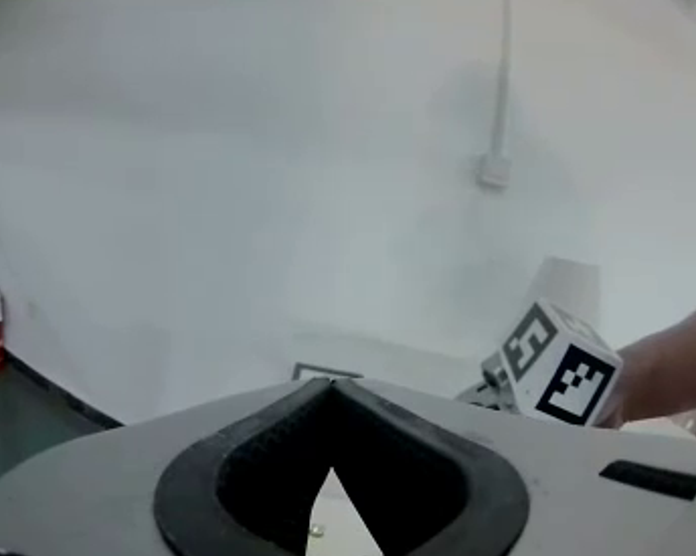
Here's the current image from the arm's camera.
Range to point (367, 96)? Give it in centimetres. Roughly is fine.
84
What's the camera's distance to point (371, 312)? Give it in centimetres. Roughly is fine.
94
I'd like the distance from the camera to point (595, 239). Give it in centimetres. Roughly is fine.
87
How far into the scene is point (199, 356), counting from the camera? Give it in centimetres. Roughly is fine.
99
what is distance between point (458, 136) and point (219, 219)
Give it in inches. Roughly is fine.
31
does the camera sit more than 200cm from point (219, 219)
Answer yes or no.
No.
